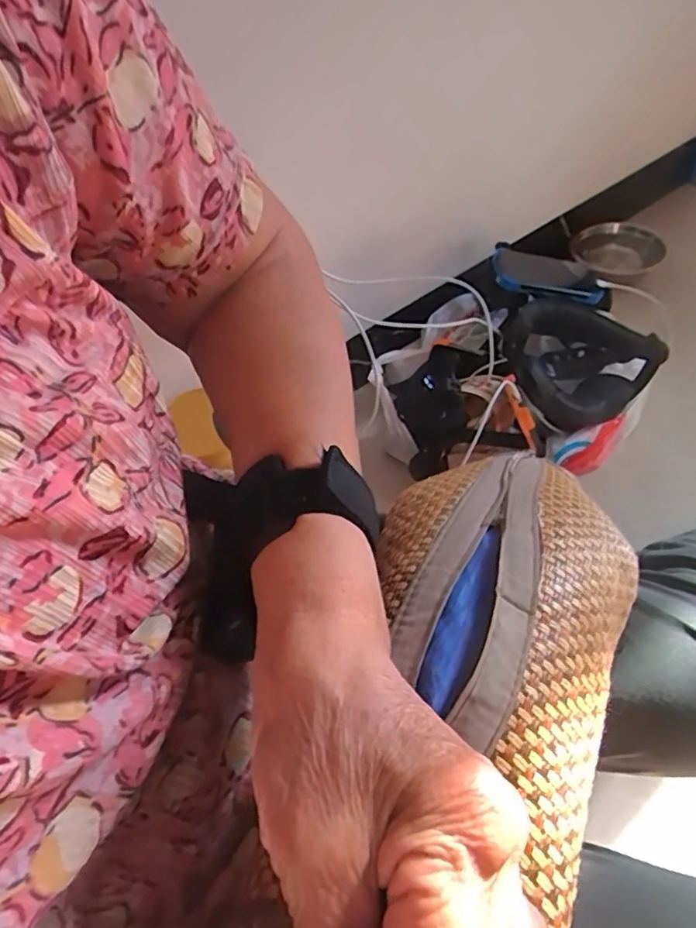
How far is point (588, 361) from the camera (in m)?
0.716
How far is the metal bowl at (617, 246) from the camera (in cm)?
109.0
